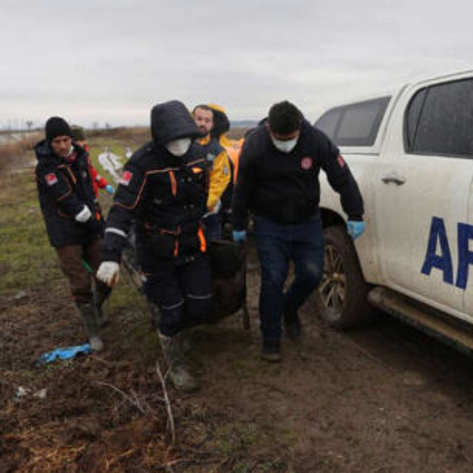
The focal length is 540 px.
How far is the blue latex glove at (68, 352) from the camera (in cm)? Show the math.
Edge pixels: (40, 357), (91, 349)
Actual size ≈ 38.0 cm
Size in pixels = √((91 - 40)² + (357 - 349)²) = 52 px
Distance from the camera = focal length · actual size / size in pixels = 540 · 38.0 / 52 = 394.6 cm
